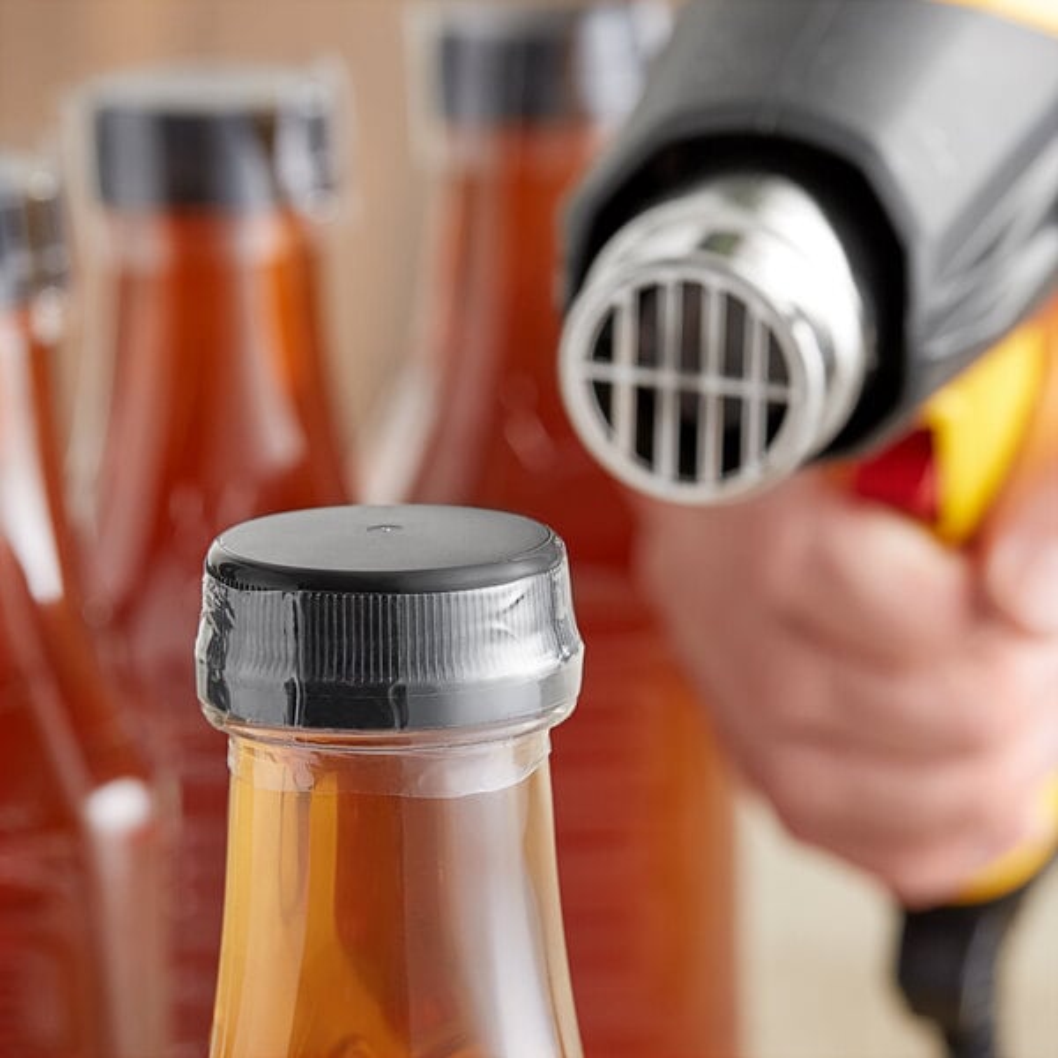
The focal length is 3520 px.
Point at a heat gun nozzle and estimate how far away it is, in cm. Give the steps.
Position in the image: (718, 342)
Opposite edges: (626, 484), (810, 198)
Span in pixels = √((810 - 626)² + (484 - 198)²) = 340 px
Physical span ≈ 4.5 cm
Distance = focal length · physical span / span in pixels = 3520 · 4.5 / 340 = 46.6 cm
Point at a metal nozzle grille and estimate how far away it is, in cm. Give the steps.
Position in the image: (685, 383)
Opposite edges: (573, 323), (797, 447)
Span in pixels = √((797 - 573)² + (447 - 323)²) = 256 px
Physical span ≈ 3.4 cm
Distance = focal length · physical span / span in pixels = 3520 · 3.4 / 256 = 46.8 cm
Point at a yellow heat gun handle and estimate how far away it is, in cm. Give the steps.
Position in the image: (976, 485)
Opposite edges: (997, 348), (1002, 893)
Span in pixels = √((1002 - 997)² + (893 - 348)²) = 545 px
Physical span ≈ 8.7 cm
Distance = focal length · physical span / span in pixels = 3520 · 8.7 / 545 = 56.2 cm
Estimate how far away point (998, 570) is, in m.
0.570
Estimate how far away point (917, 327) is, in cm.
47.4
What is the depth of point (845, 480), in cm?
58.0
